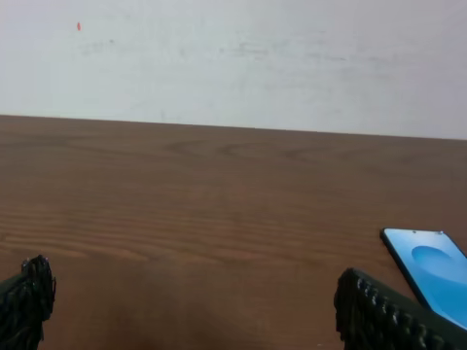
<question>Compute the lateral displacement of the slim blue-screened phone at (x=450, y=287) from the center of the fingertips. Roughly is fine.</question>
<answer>It's 24cm to the right.</answer>
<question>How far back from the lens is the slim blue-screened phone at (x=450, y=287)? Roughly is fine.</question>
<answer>Roughly 30cm.</answer>
